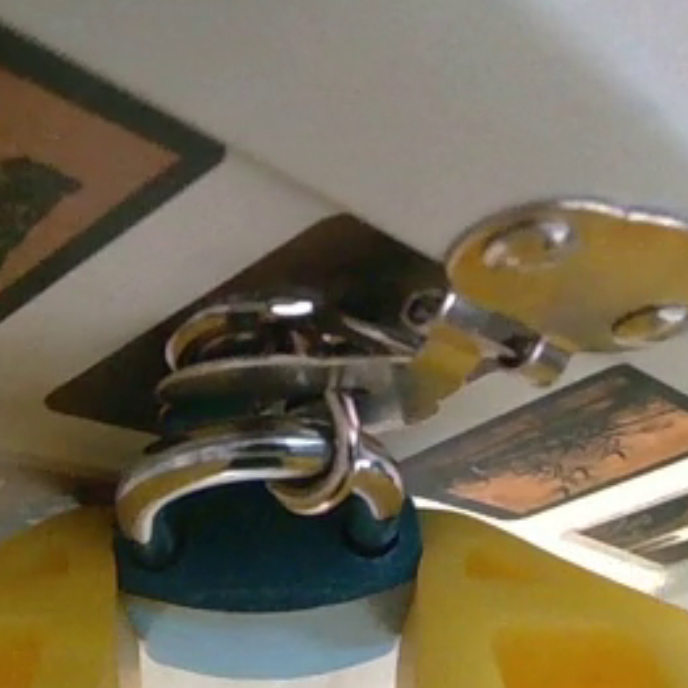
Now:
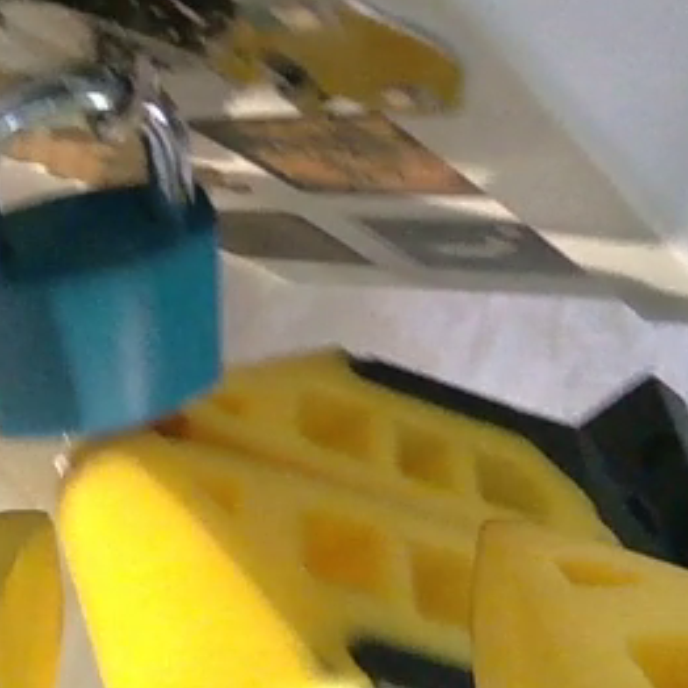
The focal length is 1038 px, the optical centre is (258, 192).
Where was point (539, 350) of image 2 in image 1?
hidden
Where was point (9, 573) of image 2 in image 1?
moved
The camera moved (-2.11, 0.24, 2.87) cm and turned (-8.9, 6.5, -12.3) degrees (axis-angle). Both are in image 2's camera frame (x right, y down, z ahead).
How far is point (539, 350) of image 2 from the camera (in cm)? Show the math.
Same point in image 1: hidden, so can't triangulate
Estimated depth ~ 33.1 cm
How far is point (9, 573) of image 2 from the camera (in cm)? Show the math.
Same point in image 1: it moved, so can't triangulate
Estimated depth ~ 7.8 cm
